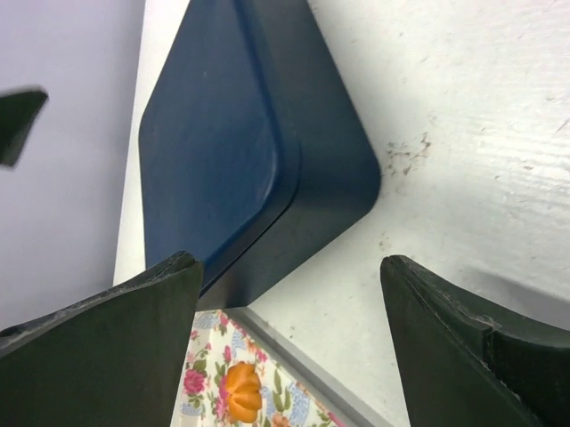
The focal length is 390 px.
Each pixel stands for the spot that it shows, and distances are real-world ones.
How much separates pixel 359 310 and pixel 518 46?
5.61 inches

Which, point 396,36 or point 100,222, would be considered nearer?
point 396,36

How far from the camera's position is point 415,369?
0.109 metres

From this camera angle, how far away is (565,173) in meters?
0.132

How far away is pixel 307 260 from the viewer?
0.248 m

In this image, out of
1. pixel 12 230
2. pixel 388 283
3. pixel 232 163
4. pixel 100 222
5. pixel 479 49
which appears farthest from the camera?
pixel 100 222

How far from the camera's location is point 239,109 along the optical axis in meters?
0.195

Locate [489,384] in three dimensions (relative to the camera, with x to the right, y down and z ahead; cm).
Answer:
(3.7, 3.1, 6.7)

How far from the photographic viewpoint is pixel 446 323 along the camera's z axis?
0.086m

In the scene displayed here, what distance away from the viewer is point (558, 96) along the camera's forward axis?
5.31 inches

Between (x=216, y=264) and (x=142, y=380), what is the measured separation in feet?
0.373

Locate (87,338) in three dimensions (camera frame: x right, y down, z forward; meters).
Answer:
(-0.037, 0.023, 0.073)

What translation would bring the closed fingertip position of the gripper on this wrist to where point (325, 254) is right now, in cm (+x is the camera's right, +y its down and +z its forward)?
(2.3, 0.7, 8.5)

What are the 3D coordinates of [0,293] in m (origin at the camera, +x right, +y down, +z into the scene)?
(-0.488, 0.137, 0.672)

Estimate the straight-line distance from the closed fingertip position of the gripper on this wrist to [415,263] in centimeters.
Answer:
4.7

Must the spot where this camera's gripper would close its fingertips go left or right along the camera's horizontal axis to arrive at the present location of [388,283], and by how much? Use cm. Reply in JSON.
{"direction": "right", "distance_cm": 3.6}

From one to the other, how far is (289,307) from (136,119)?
0.507 m

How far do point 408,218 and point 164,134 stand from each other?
7.70 inches

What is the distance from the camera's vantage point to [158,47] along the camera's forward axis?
22.11 inches

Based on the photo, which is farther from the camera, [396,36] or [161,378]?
[396,36]

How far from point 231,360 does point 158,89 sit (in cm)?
23.1

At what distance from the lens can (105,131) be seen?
27.32 inches

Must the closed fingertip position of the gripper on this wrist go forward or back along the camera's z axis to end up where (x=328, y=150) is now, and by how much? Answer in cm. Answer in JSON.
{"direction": "forward", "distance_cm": 3.1}

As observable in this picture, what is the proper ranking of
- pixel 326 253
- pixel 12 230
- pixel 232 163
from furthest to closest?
pixel 12 230 > pixel 326 253 > pixel 232 163

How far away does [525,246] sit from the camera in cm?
14.1

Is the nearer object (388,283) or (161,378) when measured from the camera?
(161,378)
